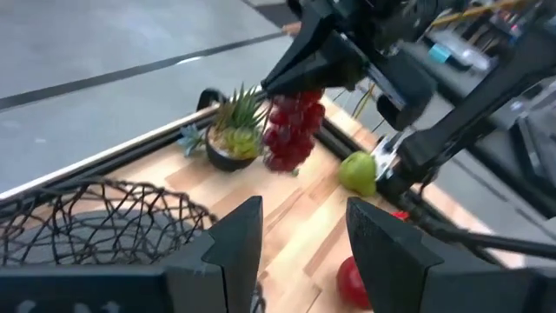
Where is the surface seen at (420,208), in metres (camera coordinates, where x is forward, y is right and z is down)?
(0.625, 0.314, 0.109)

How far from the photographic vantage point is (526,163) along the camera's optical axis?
85.7cm

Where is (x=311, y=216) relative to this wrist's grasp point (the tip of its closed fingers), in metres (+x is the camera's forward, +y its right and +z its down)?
(0.420, 0.048, 0.089)

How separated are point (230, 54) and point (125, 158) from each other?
2.115 metres

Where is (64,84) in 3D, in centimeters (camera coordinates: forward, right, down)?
(154.4, -119.8, -41.5)

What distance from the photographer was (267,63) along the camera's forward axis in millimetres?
2489

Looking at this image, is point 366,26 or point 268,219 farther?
point 268,219

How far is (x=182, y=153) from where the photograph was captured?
514mm

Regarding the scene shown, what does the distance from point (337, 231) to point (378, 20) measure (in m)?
0.396

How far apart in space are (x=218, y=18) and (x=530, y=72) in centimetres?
276.2

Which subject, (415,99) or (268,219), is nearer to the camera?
(415,99)

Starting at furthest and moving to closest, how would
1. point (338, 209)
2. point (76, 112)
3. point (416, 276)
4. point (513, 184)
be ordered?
point (76, 112) → point (513, 184) → point (338, 209) → point (416, 276)

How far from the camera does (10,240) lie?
0.288 m

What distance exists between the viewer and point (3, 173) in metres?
1.142

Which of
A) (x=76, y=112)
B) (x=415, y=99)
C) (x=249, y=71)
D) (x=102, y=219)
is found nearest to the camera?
(x=415, y=99)

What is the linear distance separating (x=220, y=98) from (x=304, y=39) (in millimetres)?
372

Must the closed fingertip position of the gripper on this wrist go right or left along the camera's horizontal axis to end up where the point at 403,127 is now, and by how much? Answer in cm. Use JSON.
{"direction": "right", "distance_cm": 9.4}

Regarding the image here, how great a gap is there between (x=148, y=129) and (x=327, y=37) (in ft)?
4.975

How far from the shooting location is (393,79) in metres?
0.205

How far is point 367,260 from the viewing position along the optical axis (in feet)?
0.283

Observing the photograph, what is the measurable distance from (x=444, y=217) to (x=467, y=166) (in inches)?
94.61

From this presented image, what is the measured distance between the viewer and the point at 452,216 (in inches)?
26.52

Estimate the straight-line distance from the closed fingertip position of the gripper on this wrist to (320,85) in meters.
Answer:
0.164

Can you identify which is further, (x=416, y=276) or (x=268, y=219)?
(x=268, y=219)

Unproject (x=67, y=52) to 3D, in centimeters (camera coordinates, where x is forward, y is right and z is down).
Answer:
(170.5, -130.7, -65.5)

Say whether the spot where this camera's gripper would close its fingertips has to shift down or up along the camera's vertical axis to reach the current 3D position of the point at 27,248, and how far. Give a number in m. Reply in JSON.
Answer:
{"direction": "down", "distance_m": 0.077}

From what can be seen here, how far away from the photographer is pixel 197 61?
6.992 feet
